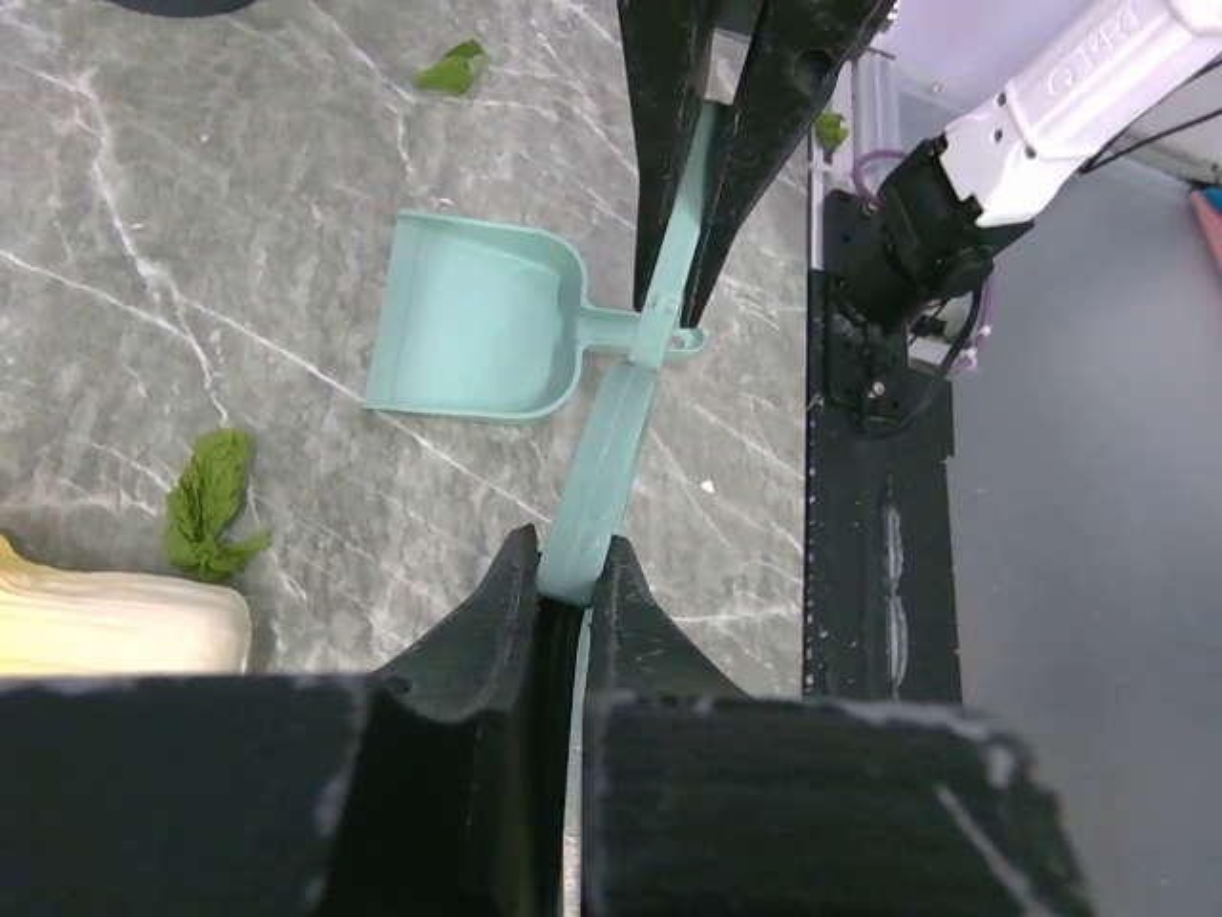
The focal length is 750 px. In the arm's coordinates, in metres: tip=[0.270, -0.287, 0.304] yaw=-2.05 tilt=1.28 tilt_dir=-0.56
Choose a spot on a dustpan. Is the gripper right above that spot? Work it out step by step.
Dustpan: pixel (489, 323)
Where the gripper would land: (578, 552)
Offset right in the image: about 0.000 m
Offset up in the image: about 0.229 m
Image right, in the arm's axes = (cos(yaw), sin(yaw)) = (cos(-2.05), sin(-2.05)) = (-0.461, -0.887)
Image up, in the arm's axes = (-sin(yaw), cos(yaw)) = (0.887, -0.461)
Move = offset right * image right + offset up * image up = 0.000 * (-0.461, -0.887) + 0.229 * (0.887, -0.461) = (0.203, -0.106) m
New position = tip + move = (0.270, -0.287) + (0.203, -0.106) = (0.473, -0.393) m
Length of the move = sqrt(0.203^2 + (-0.106)^2) = 0.229 m
Lined up (within 0.02 m)? 0.229 >= 0.02, so no
